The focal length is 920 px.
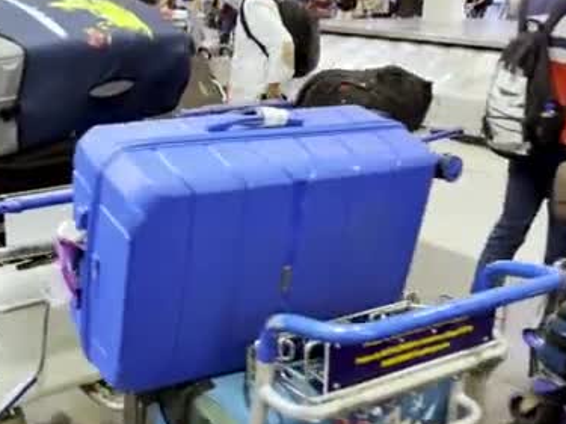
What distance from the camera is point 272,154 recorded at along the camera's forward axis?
1.52 m

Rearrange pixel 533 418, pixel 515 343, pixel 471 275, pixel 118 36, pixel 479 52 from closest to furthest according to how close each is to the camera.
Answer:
1. pixel 118 36
2. pixel 533 418
3. pixel 515 343
4. pixel 471 275
5. pixel 479 52

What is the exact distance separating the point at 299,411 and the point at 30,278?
114 centimetres

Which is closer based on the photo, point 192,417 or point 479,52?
point 192,417

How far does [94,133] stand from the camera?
1.56 meters

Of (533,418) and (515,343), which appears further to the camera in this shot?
(515,343)

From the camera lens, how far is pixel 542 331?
2565 millimetres

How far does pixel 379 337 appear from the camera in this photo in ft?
4.47

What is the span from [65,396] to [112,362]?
1.53m

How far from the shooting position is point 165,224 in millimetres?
1384

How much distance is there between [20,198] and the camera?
2.02 meters

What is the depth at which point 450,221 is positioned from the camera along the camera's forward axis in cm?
521

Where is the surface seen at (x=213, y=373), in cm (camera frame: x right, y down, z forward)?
(-12, 28, 159)

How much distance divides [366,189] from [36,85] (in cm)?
95

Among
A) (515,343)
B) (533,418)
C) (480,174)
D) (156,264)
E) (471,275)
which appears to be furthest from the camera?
(480,174)

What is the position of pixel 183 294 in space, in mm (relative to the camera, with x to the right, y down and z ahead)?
(-160, 133, 1467)

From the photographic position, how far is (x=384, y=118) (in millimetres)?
1758

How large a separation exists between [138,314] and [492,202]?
446 cm

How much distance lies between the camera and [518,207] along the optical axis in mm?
3197

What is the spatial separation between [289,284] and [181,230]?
0.25 m

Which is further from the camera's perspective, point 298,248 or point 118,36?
point 118,36

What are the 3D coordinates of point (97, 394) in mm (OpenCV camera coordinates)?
(-473, 465, 2317)

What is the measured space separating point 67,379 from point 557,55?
5.94 feet
